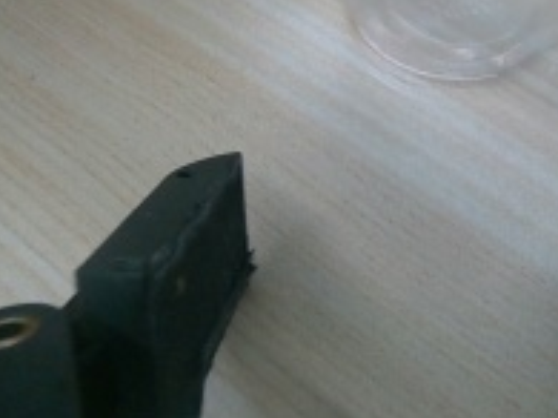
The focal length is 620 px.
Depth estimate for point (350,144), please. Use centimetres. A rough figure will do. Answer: 12 cm.
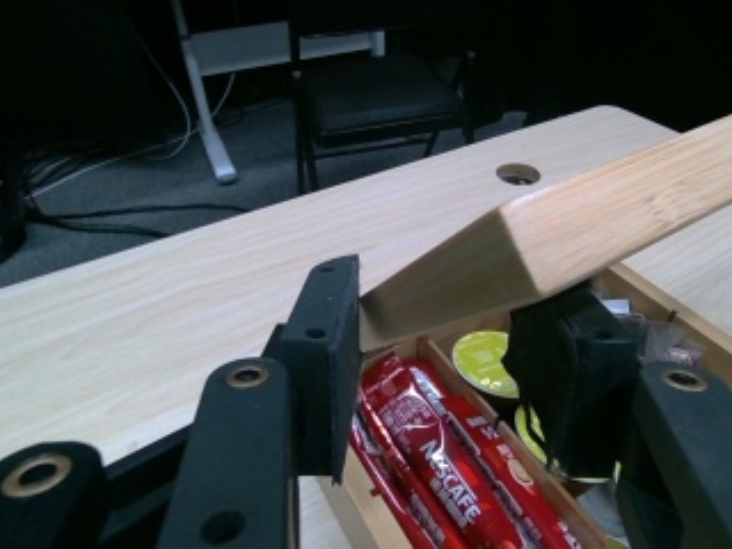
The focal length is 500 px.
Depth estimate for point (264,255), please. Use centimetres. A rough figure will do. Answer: 46 cm.
